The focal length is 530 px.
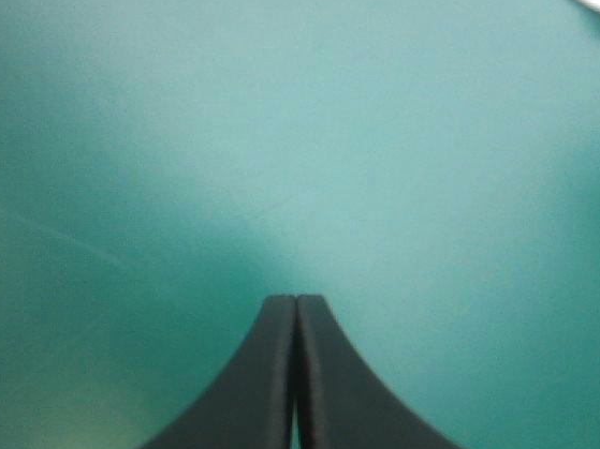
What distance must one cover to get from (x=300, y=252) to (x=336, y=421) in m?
0.19

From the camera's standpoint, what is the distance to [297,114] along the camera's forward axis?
261 millimetres

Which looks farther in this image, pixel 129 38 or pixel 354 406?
pixel 129 38

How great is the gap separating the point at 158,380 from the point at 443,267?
14.8 cm

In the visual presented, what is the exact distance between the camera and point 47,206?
253 mm

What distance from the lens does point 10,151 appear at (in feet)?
0.82

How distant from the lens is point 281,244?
0.26 m

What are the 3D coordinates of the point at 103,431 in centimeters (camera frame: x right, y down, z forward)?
(-9.2, 9.7, 25.7)

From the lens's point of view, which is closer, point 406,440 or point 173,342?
point 406,440

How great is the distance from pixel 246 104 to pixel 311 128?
0.113 feet

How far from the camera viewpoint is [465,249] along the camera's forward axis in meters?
0.26

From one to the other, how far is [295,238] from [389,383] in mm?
82

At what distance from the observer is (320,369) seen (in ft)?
0.28

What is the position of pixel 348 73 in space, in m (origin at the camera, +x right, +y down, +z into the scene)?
(0.024, -0.076, 0.263)

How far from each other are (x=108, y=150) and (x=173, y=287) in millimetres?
73

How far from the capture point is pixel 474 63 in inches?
10.53

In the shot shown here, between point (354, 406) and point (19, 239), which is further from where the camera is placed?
point (19, 239)

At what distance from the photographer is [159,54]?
255mm

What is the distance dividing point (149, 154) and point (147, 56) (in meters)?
0.05

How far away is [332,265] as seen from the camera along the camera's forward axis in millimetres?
262

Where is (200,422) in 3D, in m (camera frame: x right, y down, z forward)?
(-0.013, 0.026, 0.071)
